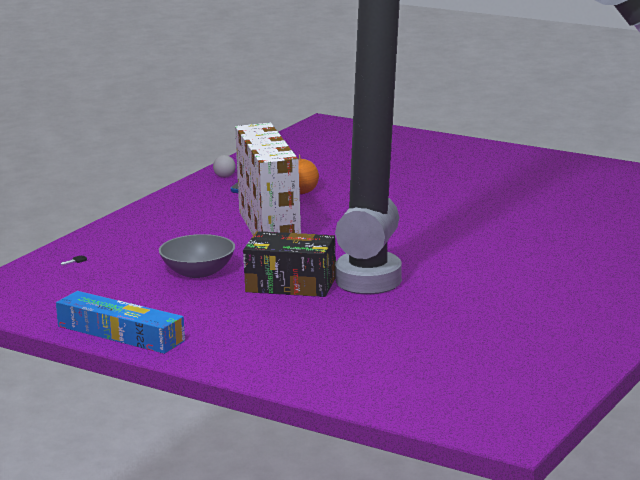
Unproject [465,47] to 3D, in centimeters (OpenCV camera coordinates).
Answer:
(60.6, -80.2, 679.6)

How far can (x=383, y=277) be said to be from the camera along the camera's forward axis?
7.789ft

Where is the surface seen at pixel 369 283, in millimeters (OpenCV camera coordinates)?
(72, 63, 2372)

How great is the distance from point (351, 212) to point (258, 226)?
0.257 m

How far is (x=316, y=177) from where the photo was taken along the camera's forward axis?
2.781m

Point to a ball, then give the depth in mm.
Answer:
[224,166], 2869 mm

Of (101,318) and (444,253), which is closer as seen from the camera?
(101,318)

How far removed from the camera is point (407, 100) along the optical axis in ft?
19.989

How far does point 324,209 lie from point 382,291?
377 millimetres

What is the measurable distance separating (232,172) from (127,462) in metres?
0.941

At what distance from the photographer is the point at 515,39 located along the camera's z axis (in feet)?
22.626

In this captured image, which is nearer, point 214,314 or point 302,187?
point 214,314

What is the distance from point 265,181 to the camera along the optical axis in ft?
8.204

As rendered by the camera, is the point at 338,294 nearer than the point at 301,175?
Yes

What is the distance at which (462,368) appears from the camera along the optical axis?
7.032ft

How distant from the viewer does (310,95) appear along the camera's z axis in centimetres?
619.3

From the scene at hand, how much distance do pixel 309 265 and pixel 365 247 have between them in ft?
0.280

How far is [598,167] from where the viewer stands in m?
2.887
